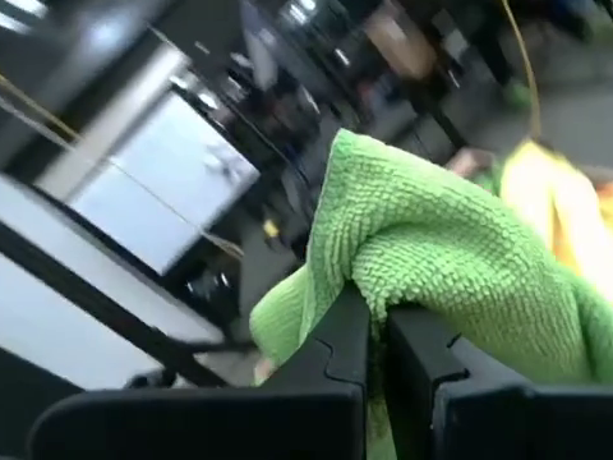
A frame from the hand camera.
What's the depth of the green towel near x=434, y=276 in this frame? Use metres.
0.095 metres from the camera.

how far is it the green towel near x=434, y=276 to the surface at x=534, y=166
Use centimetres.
About 70.1 centimetres apart.

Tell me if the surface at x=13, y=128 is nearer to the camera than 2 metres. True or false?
False.

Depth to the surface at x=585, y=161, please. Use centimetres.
Around 202.2 centimetres.

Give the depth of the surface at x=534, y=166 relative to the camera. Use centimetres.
Its depth is about 68.4 centimetres.

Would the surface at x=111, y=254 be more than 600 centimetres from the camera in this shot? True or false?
False.

